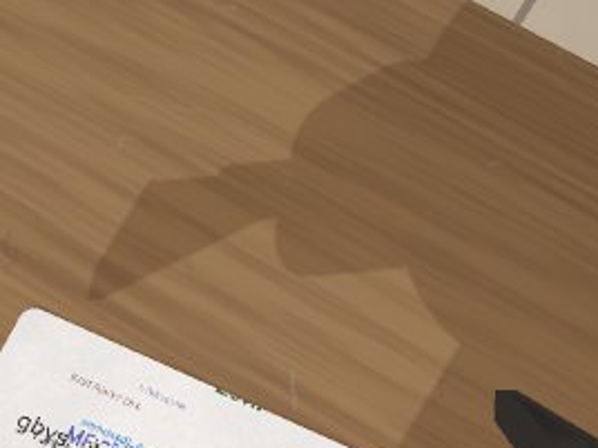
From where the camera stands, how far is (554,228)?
25.4 centimetres

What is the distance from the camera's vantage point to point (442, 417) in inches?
8.83

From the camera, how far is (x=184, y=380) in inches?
8.44

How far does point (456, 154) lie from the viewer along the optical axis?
25.8cm

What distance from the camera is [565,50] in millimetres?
282

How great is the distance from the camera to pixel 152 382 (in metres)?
0.213

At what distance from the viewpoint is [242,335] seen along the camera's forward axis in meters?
0.223
